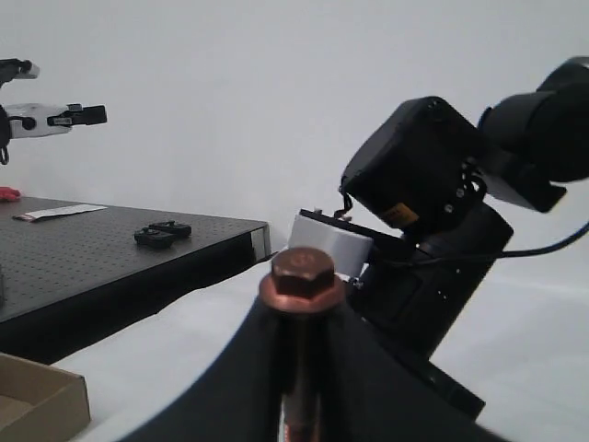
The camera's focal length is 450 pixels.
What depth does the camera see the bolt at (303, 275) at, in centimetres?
About 9.4 centimetres.
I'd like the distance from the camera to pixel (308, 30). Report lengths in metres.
About 0.871 metres.
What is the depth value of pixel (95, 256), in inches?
About 32.8 inches.
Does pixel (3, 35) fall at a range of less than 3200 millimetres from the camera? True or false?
True.
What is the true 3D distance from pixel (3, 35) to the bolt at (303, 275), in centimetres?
About 165.9 centimetres.
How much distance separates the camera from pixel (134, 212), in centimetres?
About 121.5 centimetres.
